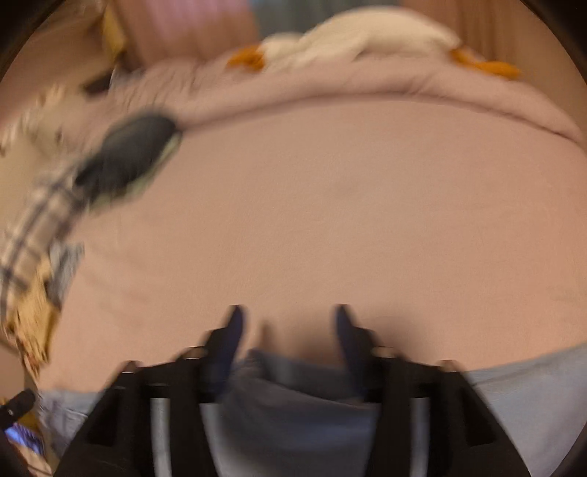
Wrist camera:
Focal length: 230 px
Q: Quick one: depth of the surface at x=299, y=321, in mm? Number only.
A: 155
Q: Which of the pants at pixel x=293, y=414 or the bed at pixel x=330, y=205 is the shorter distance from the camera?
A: pants
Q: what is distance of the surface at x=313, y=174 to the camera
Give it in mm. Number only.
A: 248
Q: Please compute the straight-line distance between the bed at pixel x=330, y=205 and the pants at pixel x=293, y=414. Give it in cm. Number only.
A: 18
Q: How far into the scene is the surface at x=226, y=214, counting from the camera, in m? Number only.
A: 0.24
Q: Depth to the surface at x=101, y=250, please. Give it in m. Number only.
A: 0.28
